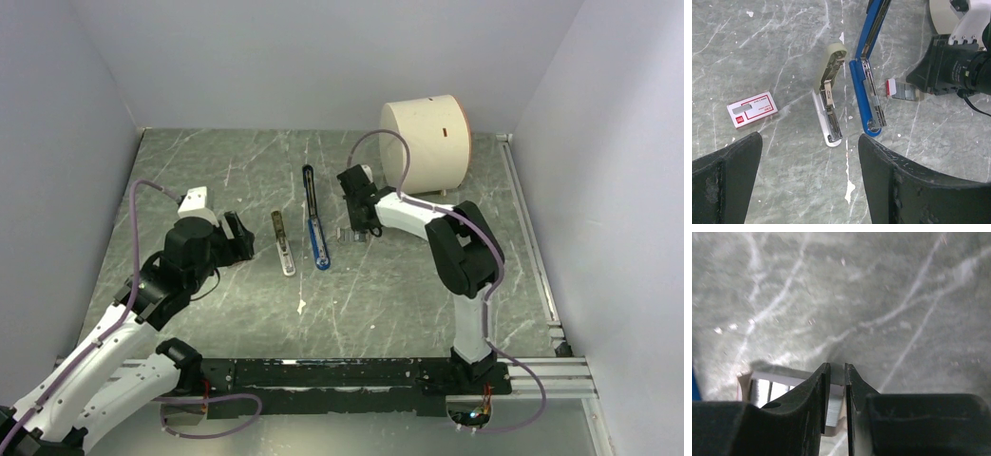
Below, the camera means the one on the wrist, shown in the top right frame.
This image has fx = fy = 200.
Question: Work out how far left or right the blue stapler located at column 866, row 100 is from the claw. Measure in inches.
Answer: 3.8 right

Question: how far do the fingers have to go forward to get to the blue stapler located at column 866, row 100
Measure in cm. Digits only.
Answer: 18.0

